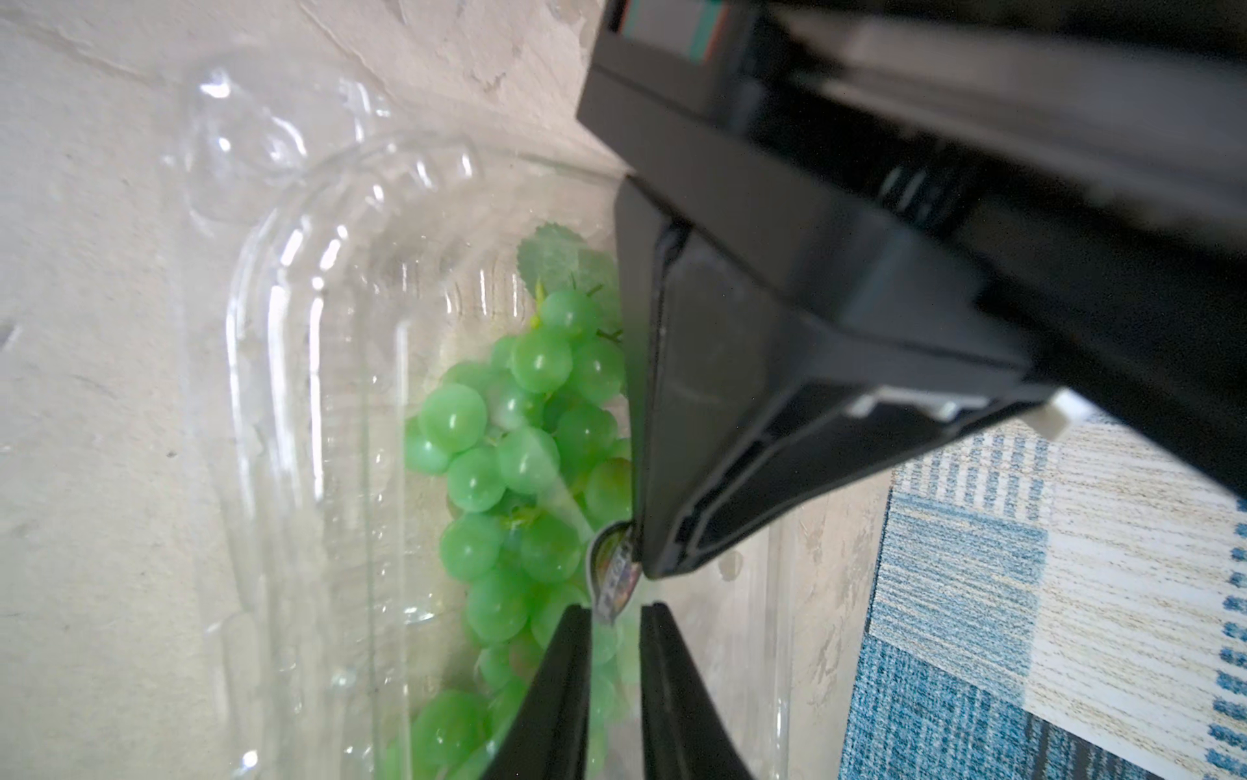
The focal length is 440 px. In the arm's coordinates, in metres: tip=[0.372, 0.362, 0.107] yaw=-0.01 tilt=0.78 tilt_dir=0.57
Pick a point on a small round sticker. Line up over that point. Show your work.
Small round sticker: at (615, 573)
Spot straight below the gripper: (498, 541)
Gap right in the picture: about 0.005 m
Gap up in the picture: about 0.008 m, after correcting for the viewing angle (in raw pixels, the point is below the landing spot)
Picture right, in the arm's axes = (cos(yaw), sin(yaw)) = (cos(-0.01), sin(-0.01)) = (1.000, -0.010)
Picture up, in the arm's axes = (-sin(yaw), cos(yaw)) = (0.010, 1.000)
Move = gap right * picture right + gap up * picture up = 0.005 * (1.000, -0.010) + 0.008 * (0.010, 1.000) = (0.005, 0.008) m
New position = tip + move = (0.372, 0.362) + (0.005, 0.008) = (0.377, 0.370) m
Distance to move = sqrt(0.005^2 + 0.008^2) = 0.009 m
Lined up before the move (within 0.02 m)? 0.009 < 0.02, so yes
